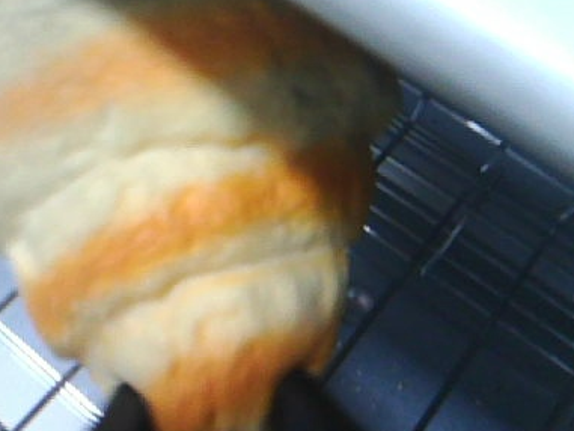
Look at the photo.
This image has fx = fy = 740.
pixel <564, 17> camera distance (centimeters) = 6.7
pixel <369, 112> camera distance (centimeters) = 13.7
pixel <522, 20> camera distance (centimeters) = 6.8
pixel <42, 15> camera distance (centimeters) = 11.9
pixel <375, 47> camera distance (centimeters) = 7.8
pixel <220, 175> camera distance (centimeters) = 11.3
